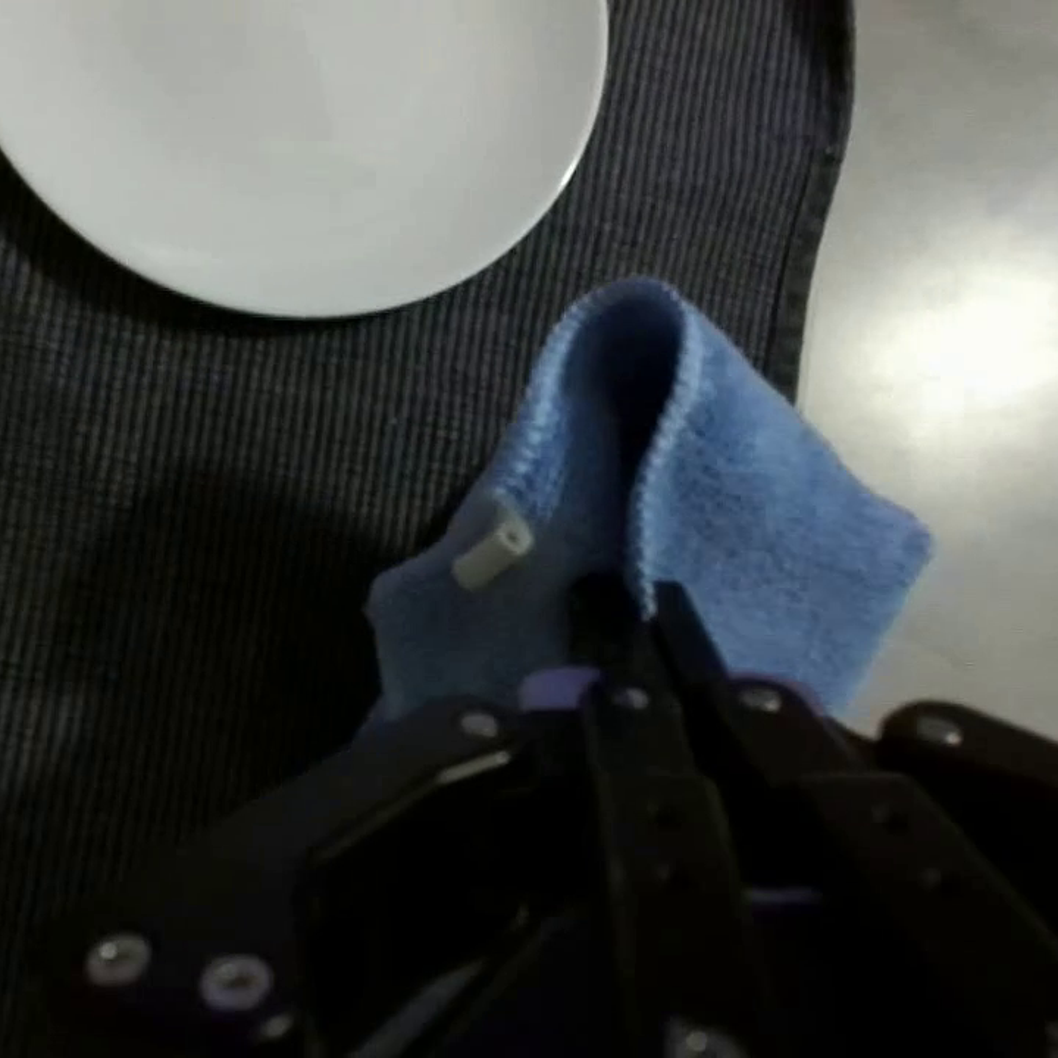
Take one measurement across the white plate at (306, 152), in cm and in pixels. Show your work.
Physical size ~ 12.3 cm
Opposite edges: (9, 158), (578, 158)
Size in pixels = 578 - 9 = 569 px
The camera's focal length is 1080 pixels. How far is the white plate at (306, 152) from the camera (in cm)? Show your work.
Depth = focal length * physical size / size in pixels = 1080 * 12.3 / 569 = 23.3 cm
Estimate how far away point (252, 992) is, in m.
0.086
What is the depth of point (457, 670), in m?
0.176
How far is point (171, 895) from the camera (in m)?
0.092
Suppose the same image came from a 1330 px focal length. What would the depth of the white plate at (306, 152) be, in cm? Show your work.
Depth = focal length * physical size / size in pixels = 1330 * 12.3 / 569 = 28.8 cm
